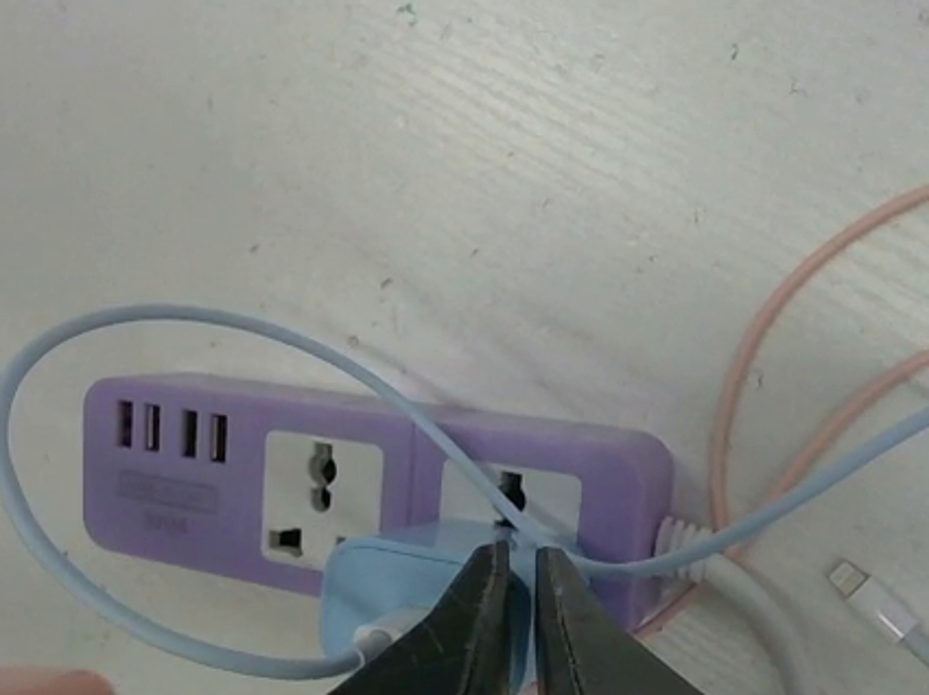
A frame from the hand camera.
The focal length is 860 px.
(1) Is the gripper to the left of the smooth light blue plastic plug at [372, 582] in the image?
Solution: No
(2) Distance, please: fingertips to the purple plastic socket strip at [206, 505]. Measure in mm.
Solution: Something like 112 millimetres.
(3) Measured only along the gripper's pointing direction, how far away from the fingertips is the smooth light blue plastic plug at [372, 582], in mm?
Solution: 6 millimetres ahead.
